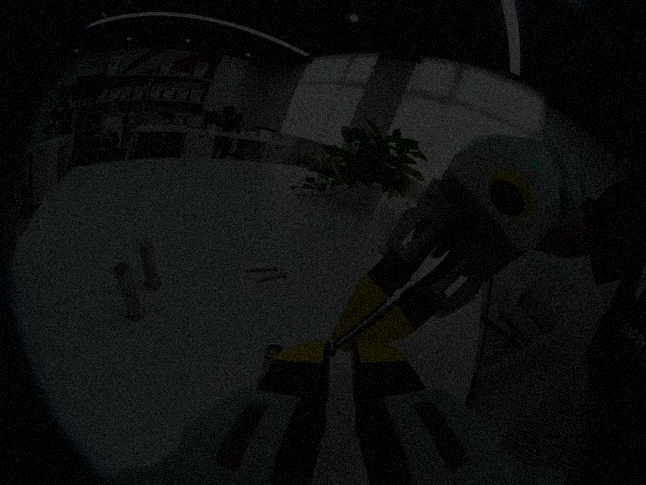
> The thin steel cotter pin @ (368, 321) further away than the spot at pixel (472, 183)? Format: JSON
{"value": true}
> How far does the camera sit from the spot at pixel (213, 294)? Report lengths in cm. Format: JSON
{"value_cm": 23.4}
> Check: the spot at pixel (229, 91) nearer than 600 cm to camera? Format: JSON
{"value": true}
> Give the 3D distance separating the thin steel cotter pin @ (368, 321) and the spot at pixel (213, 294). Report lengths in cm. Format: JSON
{"value_cm": 20.4}
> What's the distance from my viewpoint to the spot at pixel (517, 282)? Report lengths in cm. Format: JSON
{"value_cm": 158.5}
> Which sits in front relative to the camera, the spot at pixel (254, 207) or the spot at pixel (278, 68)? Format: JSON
{"value": "spot at pixel (254, 207)"}
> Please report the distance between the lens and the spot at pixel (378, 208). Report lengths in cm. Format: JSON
{"value_cm": 97.2}
